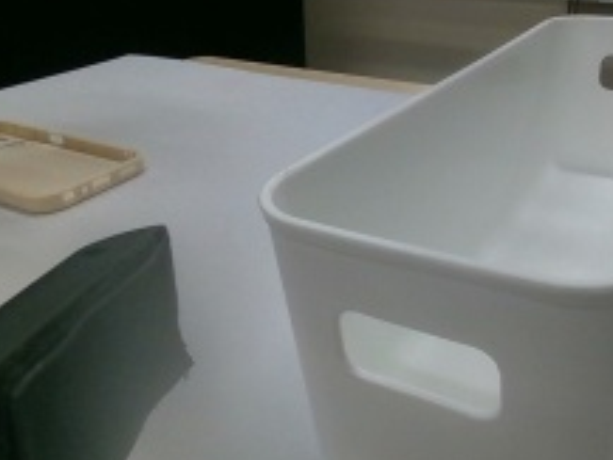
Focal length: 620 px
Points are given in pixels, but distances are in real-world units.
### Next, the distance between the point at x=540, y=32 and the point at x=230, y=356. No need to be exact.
9 inches or so.

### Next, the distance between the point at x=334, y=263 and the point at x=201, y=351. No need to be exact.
5 inches or so.

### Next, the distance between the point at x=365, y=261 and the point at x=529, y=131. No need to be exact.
9 inches or so.

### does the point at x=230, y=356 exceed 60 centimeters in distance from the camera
No.

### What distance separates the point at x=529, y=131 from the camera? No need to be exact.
Close to 13 inches.

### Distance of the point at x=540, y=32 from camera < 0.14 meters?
No.

